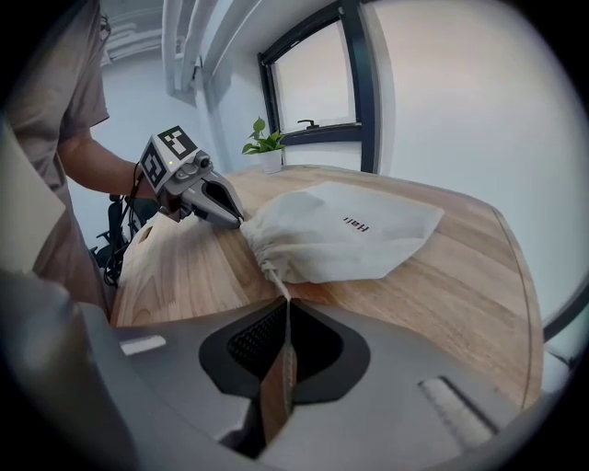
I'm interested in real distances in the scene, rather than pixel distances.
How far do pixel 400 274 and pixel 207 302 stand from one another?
19.4 cm

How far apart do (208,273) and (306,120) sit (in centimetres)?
111.2

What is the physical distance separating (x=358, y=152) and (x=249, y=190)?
68.8 centimetres

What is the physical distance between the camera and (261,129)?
478 mm

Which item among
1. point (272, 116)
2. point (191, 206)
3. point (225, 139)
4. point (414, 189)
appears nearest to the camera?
point (191, 206)

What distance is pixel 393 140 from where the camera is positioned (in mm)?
557

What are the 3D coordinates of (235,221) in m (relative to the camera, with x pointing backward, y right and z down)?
(-0.217, -0.097, -0.019)

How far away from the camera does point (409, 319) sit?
7.9 cm

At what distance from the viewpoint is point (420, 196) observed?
0.788 feet

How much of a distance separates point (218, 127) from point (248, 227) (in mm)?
1943

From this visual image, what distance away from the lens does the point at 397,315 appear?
0.276ft

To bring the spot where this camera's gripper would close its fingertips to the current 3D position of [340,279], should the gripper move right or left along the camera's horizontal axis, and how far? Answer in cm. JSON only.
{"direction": "right", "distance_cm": 5.2}

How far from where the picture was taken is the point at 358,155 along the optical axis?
0.723 metres

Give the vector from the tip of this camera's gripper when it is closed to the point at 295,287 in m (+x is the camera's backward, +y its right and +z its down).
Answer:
(-0.023, 0.008, 0.000)

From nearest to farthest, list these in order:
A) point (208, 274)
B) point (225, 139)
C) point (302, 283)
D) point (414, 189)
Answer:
point (302, 283) → point (208, 274) → point (414, 189) → point (225, 139)

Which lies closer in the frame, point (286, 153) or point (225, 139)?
point (286, 153)

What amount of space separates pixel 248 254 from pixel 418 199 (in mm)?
337

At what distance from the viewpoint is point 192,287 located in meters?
0.137

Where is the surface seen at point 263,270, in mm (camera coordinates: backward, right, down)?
(-140, -32, 40)

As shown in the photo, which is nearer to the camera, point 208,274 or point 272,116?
point 208,274

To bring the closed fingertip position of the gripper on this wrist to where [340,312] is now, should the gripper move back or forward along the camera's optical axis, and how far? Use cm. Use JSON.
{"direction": "back", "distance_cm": 2.4}

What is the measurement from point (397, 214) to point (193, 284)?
0.290 m

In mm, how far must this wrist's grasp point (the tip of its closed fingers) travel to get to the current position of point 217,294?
77

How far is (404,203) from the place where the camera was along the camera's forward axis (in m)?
0.205

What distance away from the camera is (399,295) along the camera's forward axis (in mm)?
96

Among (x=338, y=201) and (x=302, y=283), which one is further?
(x=338, y=201)

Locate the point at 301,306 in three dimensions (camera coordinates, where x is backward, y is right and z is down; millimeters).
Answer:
(-94, 5, 54)
